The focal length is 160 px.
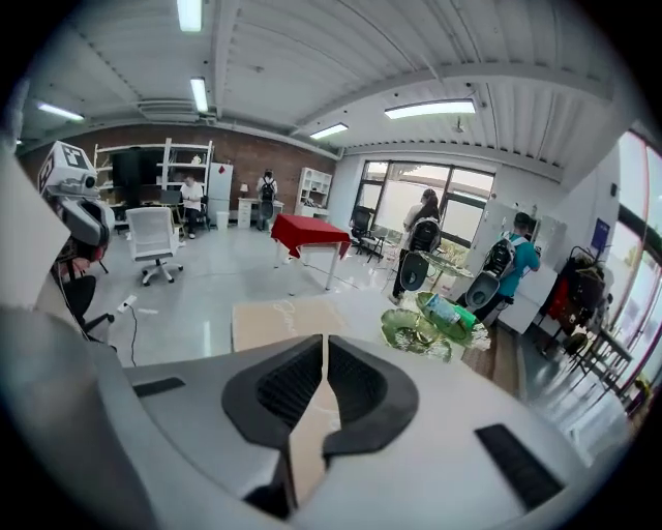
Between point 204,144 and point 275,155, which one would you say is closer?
point 204,144

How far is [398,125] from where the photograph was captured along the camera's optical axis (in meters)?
2.35

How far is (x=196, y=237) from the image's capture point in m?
2.56

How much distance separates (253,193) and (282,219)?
3039 millimetres

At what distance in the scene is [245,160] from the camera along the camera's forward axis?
137.33 inches

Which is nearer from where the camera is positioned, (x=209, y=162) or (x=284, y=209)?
(x=209, y=162)

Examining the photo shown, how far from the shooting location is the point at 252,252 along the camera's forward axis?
260.0cm

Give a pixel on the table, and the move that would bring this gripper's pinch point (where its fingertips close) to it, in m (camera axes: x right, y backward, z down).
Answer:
(312, 234), offset (-0.145, -1.410, -0.320)

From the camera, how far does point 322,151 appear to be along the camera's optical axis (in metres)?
4.30

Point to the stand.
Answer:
(429,327)

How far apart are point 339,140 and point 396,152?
1.70 meters

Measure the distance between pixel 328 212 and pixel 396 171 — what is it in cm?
264.3

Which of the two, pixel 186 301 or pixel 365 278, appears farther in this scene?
pixel 365 278

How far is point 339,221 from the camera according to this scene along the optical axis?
511.1cm

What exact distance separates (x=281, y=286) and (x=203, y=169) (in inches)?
141.66

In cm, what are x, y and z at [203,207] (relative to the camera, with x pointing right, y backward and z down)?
(-284.0, -290.0, -123.0)

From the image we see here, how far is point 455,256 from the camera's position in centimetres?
267.5

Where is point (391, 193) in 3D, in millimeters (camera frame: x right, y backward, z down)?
(1689, -3831, -1837)

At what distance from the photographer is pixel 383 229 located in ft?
13.52
